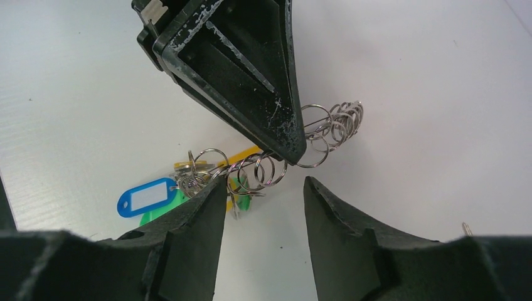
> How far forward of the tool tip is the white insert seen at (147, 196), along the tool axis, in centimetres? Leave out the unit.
2.4
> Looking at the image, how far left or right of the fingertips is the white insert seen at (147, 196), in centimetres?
left: 9.2
